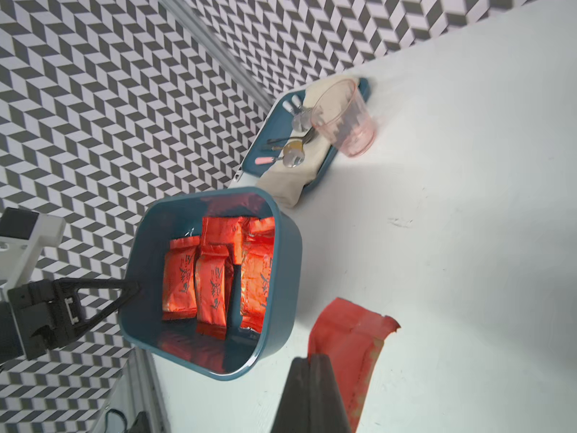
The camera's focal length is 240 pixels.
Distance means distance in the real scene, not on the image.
The distance separating the point at (540, 378) and the point at (145, 259) is roughly 41 cm.
The straight-line distance between the point at (518, 81) and the point at (568, 300) is 22 cm.
Of the point at (145, 259) and the point at (92, 248), the one in front from the camera's view is the point at (145, 259).
The distance from the camera to the point at (518, 81) is 26 cm.
A straight line from the point at (92, 248) to the point at (548, 35) would be 82 cm long.
